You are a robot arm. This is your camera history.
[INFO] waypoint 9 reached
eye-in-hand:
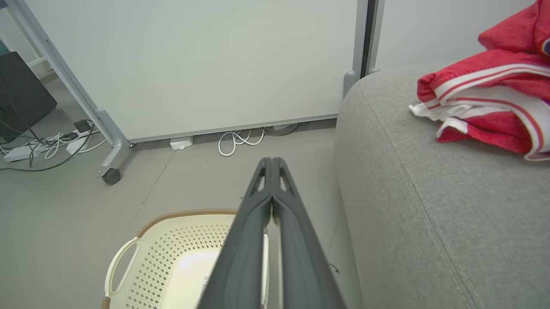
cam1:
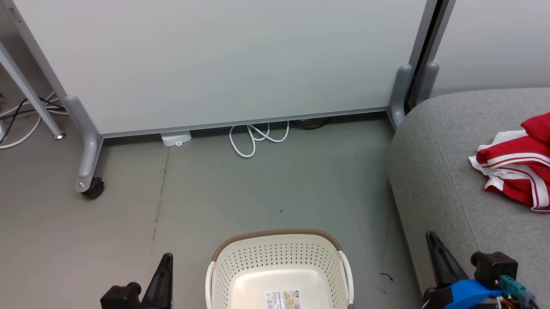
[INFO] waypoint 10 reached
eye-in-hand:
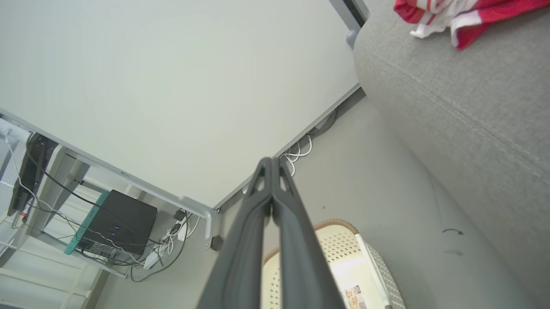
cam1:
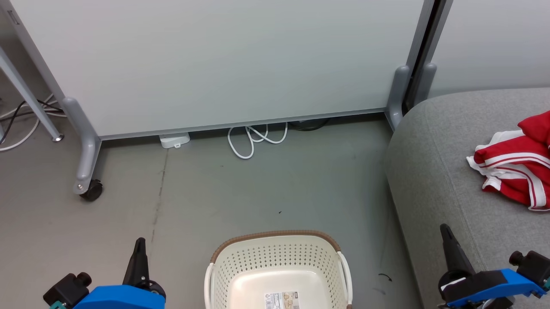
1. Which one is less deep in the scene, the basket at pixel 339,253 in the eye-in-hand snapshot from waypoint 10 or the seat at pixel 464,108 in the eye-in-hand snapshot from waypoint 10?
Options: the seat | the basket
the seat
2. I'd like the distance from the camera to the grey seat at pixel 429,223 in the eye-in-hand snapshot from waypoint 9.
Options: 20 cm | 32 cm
20 cm
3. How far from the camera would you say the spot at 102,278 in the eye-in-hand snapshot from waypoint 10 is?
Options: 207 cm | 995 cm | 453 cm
207 cm
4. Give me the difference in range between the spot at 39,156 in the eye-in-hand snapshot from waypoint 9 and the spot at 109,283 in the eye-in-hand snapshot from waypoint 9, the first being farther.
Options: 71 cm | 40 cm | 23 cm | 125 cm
71 cm
